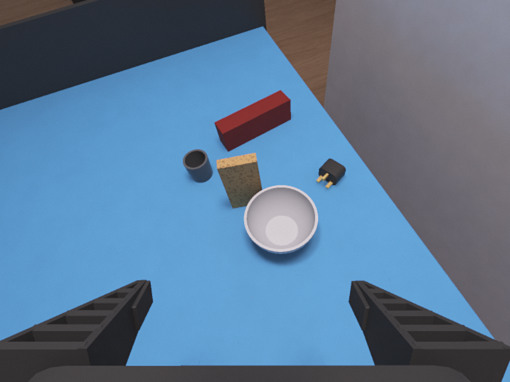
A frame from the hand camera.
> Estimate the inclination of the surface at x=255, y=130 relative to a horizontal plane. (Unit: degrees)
about 90°
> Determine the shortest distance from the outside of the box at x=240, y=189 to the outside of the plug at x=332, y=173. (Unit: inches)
about 4 inches
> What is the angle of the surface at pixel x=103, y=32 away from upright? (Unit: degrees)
about 0°
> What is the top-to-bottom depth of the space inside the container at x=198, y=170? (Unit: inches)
about 2 inches
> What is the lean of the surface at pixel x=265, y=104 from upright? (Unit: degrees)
about 90°
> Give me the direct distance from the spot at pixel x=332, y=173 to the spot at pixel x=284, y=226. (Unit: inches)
about 5 inches
